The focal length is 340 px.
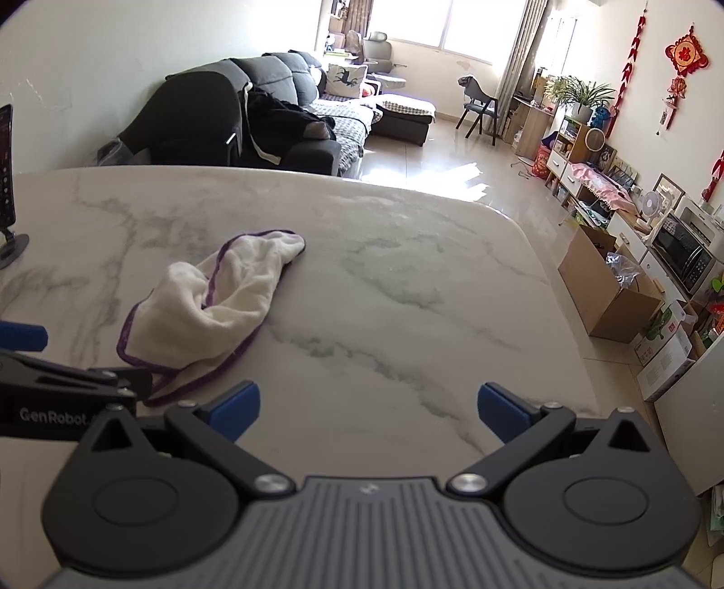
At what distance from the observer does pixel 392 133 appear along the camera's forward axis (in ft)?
9.72

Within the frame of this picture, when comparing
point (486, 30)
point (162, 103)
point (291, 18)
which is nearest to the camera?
point (162, 103)

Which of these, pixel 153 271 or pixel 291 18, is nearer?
pixel 153 271

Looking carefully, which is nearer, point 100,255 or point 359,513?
point 359,513

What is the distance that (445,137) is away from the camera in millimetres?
3529

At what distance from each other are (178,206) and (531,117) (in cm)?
429.4

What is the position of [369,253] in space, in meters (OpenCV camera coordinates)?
(-0.003, -0.053, 0.354)

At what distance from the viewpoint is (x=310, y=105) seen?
2.23 metres

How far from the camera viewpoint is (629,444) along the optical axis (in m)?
0.06

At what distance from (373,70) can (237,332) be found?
461.0 centimetres

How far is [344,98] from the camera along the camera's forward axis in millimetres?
2673

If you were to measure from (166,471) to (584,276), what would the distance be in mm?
1961

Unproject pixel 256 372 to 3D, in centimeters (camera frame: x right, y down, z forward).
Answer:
(-8.4, 5.0, 23.1)

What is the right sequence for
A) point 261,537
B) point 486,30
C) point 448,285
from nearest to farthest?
point 261,537
point 448,285
point 486,30

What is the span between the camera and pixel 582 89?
7.450 ft

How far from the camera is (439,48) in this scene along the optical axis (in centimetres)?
358.9

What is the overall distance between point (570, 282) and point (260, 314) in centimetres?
193.0

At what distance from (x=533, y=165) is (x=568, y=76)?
45.02 inches

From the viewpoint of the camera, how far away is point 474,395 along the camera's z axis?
0.25 metres

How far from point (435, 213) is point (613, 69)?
3.40 m

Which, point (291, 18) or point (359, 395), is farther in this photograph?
point (291, 18)

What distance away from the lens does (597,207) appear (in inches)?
83.99

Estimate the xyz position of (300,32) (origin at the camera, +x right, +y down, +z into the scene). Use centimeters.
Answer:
(-70.3, -260.8, 243.1)
